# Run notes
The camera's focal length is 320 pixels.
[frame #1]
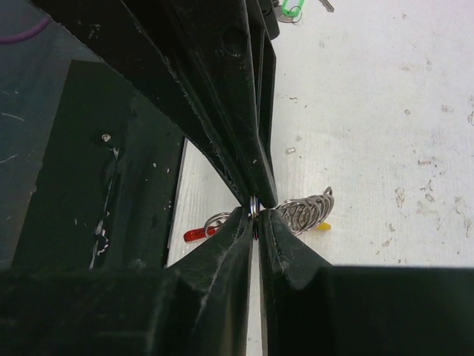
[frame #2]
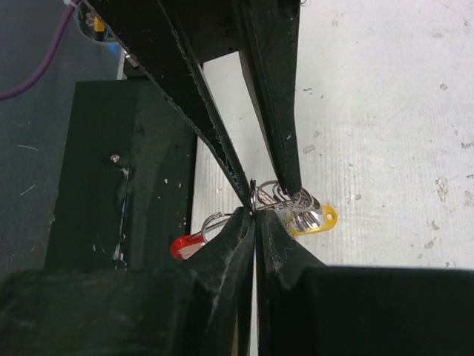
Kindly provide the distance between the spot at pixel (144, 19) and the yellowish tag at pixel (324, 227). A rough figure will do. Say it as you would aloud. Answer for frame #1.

Twenty-six centimetres

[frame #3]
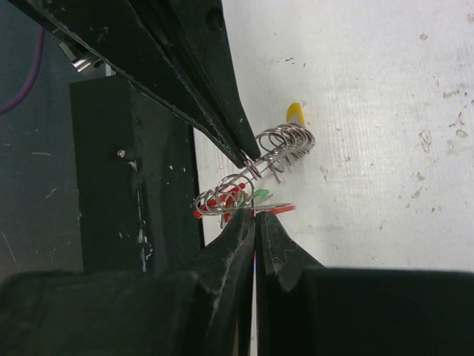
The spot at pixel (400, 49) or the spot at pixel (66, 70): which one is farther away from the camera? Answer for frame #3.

The spot at pixel (66, 70)

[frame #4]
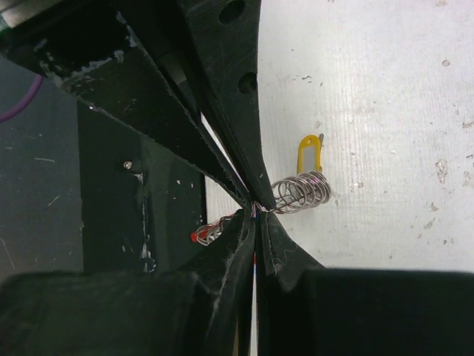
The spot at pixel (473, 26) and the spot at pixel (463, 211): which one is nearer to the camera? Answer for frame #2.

The spot at pixel (463, 211)

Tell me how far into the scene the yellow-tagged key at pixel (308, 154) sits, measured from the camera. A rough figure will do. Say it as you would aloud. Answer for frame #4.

Thirty-one centimetres

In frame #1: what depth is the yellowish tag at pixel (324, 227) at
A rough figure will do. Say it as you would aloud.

Thirty-one centimetres

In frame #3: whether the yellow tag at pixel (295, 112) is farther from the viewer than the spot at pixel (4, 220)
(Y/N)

N

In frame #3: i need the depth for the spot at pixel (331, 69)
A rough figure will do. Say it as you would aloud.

Thirty-one centimetres

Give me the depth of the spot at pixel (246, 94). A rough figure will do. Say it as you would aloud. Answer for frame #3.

Thirty-three centimetres

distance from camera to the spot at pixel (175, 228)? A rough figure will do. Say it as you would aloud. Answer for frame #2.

Thirty centimetres

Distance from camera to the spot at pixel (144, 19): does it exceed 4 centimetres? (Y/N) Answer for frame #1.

Y

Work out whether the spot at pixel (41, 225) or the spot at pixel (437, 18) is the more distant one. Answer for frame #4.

The spot at pixel (41, 225)

